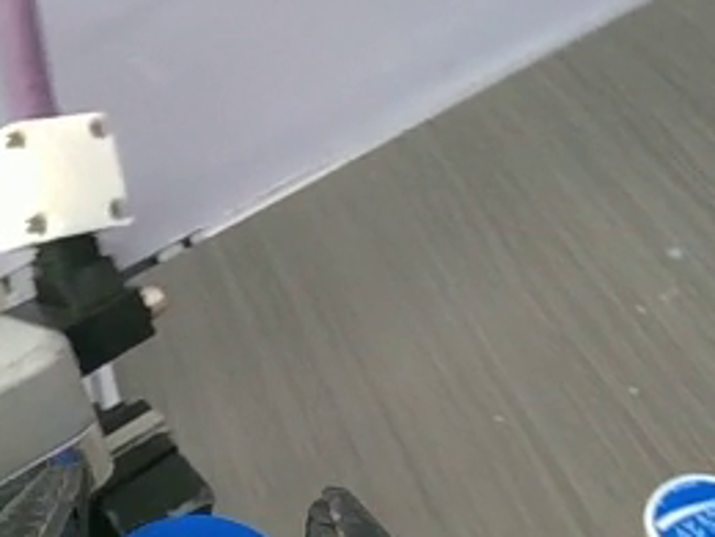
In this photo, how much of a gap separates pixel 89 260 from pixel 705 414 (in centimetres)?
47.1

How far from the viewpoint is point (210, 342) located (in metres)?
0.732

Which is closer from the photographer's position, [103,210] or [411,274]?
[103,210]

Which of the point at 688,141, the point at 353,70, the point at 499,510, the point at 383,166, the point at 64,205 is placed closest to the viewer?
the point at 64,205

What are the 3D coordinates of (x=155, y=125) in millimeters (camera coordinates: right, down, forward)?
(-154, -108, 819)

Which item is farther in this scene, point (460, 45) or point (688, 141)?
point (460, 45)

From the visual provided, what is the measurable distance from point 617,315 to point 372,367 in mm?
146

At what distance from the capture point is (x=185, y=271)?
0.792 m

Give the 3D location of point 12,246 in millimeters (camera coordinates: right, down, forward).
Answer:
(-52, -3, 159)

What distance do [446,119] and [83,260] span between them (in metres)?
0.652

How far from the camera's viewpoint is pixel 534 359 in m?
0.632

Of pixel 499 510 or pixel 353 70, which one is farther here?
pixel 353 70

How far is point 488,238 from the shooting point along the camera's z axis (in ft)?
2.324

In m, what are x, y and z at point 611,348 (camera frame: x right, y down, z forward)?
(0.140, 0.045, 0.621)

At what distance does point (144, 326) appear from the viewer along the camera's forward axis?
0.166 m

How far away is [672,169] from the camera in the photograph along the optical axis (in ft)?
2.279

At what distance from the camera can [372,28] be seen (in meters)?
0.828

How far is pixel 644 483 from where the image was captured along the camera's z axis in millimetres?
559

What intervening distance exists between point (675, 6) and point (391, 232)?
0.253m

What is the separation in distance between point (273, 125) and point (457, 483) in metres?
0.365

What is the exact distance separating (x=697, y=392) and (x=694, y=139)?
0.190 metres

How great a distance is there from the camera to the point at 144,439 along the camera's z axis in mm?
208

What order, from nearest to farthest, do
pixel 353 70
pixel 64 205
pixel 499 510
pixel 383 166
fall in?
pixel 64 205, pixel 499 510, pixel 383 166, pixel 353 70
